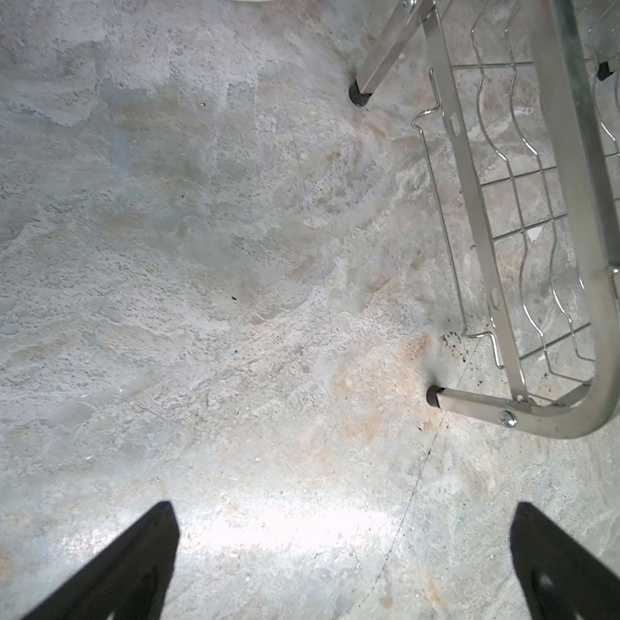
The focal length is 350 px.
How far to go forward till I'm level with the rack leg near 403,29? Along where the gripper points, the separation between its tips and the rack leg near 403,29 is 18.5 cm.
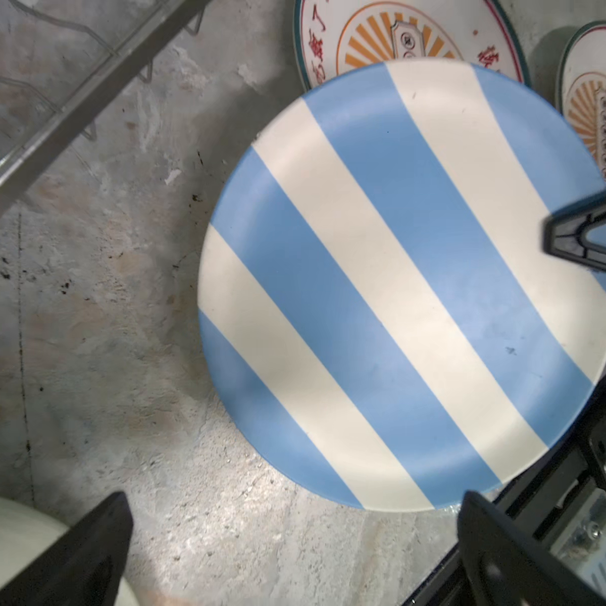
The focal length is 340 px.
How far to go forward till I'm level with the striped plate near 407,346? Along where the gripper points, the separation between its tips and the striped plate near 407,346 is 8.3 cm.
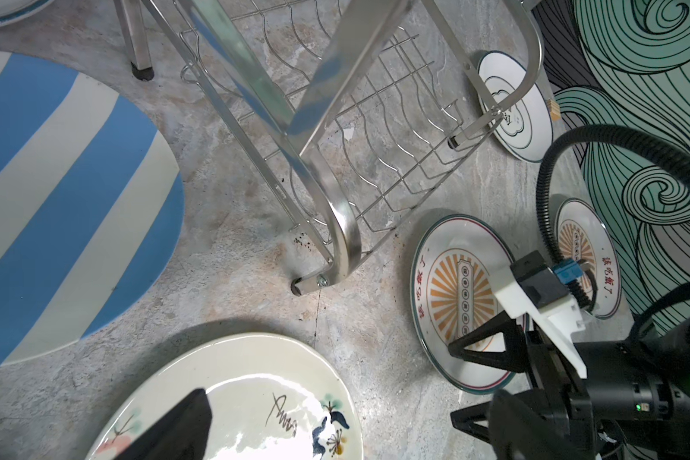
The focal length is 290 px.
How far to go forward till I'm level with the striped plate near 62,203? Along where the gripper points, the separation between its tips and the striped plate near 62,203 is 13.8 cm.
